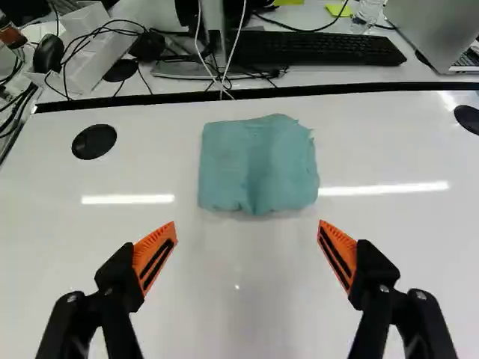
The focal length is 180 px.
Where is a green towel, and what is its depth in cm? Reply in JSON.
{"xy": [258, 170], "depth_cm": 30.8}
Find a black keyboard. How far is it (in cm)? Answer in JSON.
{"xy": [258, 48], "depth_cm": 42.8}
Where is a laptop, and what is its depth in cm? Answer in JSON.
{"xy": [441, 28], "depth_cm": 39.7}
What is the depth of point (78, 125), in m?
0.381
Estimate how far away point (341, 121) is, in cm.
38.4
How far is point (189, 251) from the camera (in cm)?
27.5
